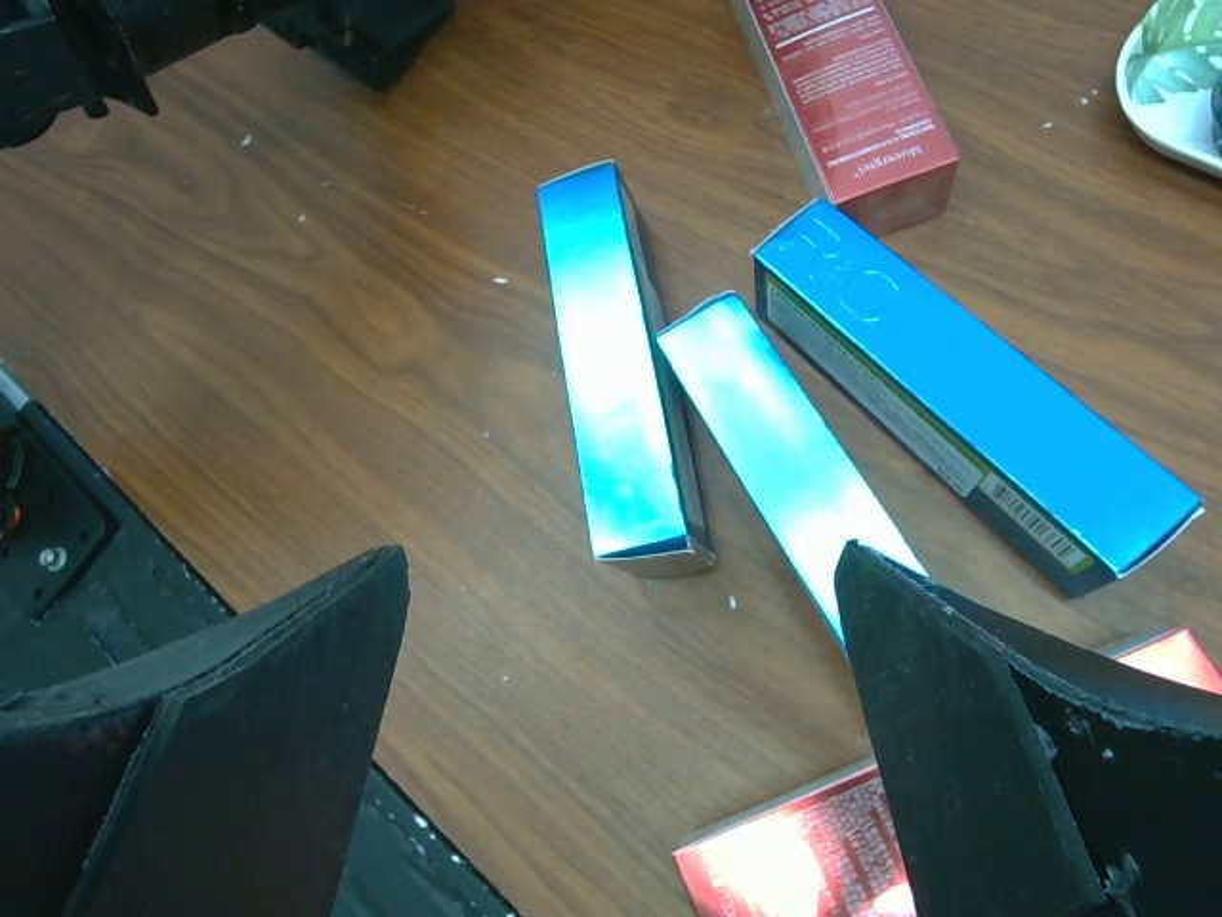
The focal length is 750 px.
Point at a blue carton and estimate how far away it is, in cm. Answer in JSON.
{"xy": [1072, 491], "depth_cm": 26.2}
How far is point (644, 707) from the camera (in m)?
0.329
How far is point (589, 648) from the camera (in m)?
0.342
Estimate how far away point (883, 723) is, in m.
0.121
